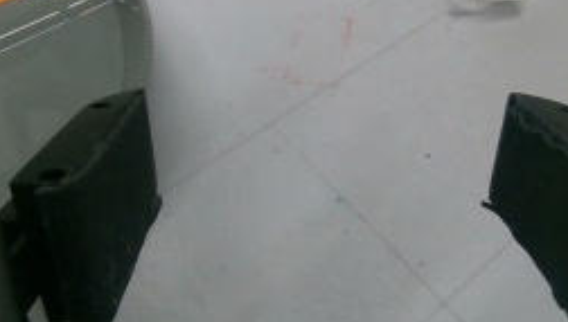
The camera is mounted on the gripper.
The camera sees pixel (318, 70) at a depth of 0.21 m.
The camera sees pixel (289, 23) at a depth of 0.23 m.
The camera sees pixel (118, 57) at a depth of 0.22 m.
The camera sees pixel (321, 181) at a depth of 0.18 m.
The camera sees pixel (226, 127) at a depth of 0.20 m.
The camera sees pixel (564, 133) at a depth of 0.09 m.
